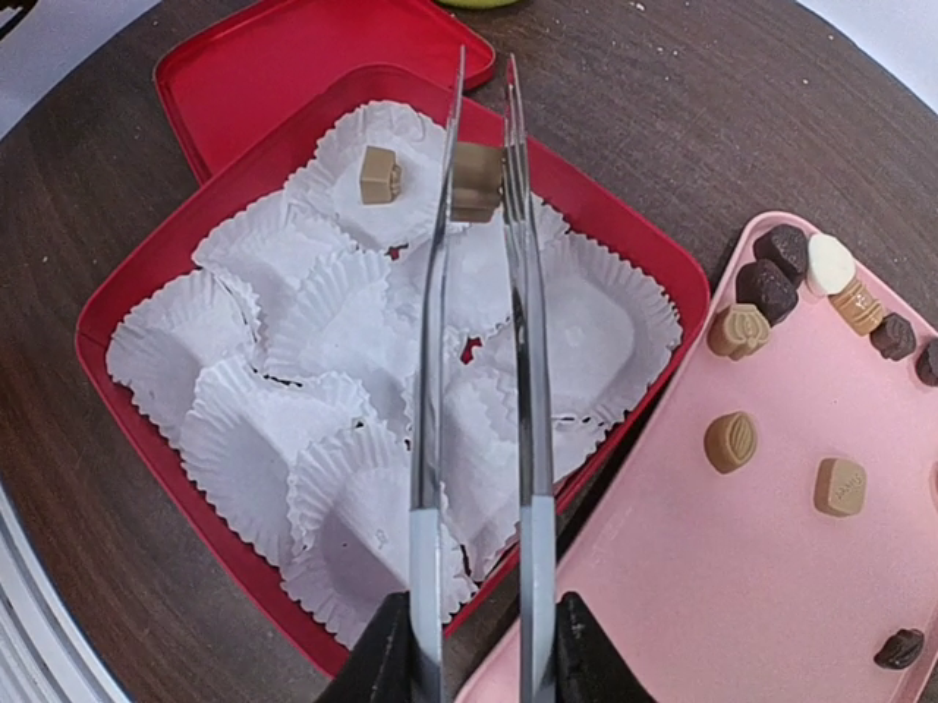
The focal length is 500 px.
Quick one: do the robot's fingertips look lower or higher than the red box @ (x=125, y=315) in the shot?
Lower

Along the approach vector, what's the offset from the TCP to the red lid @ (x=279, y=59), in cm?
26.6 cm

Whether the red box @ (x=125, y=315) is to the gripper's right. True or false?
False

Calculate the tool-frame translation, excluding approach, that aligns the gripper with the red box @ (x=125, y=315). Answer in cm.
Left by 15.3 cm, up by 2.9 cm

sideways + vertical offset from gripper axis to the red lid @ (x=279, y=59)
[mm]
Left by 134 mm, up by 153 mm

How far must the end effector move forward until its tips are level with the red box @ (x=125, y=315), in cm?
10.5 cm

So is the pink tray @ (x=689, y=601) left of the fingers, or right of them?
Right

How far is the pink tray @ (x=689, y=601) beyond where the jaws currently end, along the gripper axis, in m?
0.056 m

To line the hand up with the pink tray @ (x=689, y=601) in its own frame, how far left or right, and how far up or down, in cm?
Right by 8.7 cm, down by 8.0 cm

